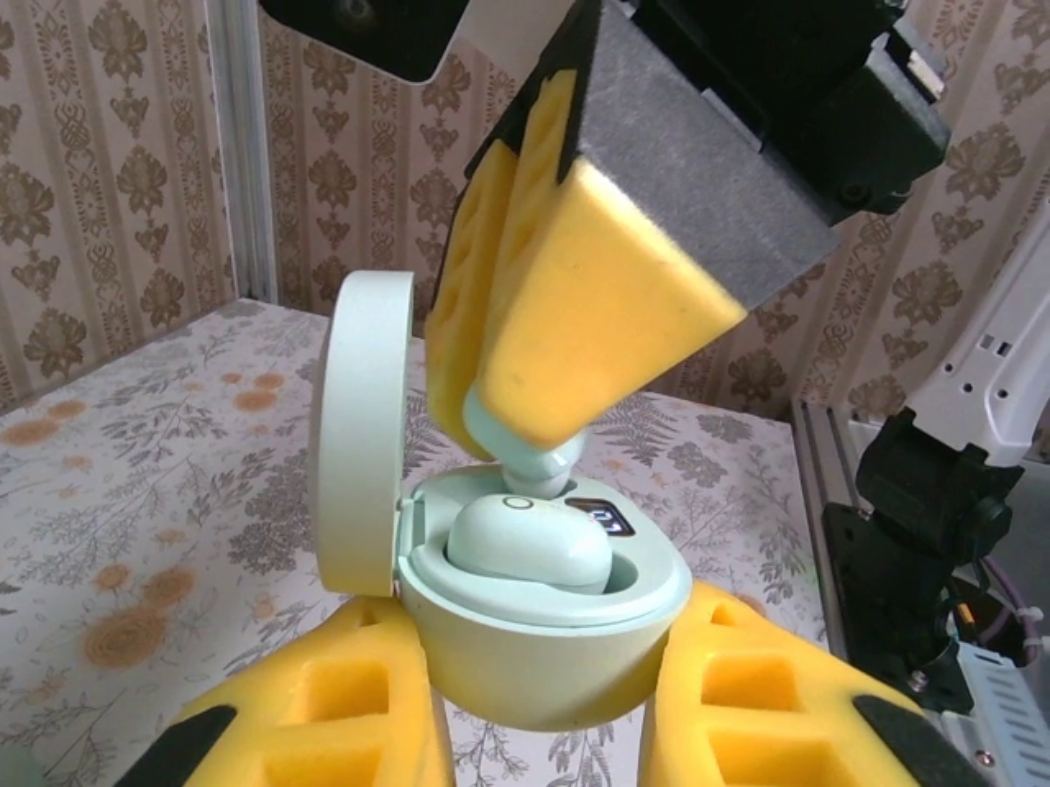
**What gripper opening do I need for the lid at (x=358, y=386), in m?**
0.012

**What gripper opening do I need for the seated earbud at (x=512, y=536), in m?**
0.012

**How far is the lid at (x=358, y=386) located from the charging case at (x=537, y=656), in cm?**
4.1

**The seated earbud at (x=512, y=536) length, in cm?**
2.3

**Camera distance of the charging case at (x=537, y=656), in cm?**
8.0

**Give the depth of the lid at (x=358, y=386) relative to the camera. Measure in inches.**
3.3

